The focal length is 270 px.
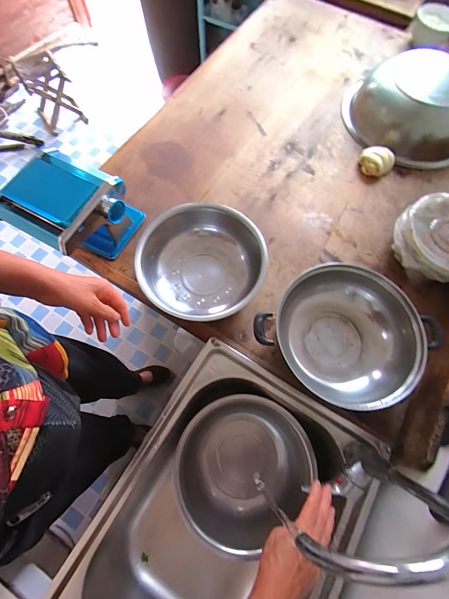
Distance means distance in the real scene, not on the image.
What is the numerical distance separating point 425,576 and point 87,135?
7.043 feet

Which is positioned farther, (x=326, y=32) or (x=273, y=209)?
(x=326, y=32)

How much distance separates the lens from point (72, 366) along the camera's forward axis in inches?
20.12

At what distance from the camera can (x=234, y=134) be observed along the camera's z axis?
0.744 meters

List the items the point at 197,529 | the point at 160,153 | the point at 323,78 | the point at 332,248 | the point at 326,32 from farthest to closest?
the point at 326,32 → the point at 323,78 → the point at 160,153 → the point at 332,248 → the point at 197,529

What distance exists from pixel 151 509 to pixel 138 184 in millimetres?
775

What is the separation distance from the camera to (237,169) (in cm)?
69.7

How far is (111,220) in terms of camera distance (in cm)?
51.6

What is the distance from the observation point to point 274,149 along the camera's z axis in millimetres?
729

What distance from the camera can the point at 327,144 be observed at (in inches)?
29.24

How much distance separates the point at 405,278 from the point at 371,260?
0.264 feet

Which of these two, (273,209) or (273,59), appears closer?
(273,209)

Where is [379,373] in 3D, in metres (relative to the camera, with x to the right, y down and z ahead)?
(0.265, 0.126, 0.466)

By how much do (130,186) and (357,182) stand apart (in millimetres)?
574

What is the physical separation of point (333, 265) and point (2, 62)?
2.311m

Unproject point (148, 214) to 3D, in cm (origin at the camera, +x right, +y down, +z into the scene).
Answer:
(-18.1, -20.3, 65.1)

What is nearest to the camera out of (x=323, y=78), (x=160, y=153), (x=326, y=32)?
(x=160, y=153)

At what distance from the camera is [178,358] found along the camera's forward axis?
3.991 feet

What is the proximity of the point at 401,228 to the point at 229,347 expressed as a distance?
1.419 ft

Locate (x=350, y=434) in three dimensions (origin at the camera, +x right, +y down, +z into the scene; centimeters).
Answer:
(22.6, 24.1, 48.7)

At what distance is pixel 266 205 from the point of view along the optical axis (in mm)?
666

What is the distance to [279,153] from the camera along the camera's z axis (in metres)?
0.725

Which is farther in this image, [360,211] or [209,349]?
[360,211]
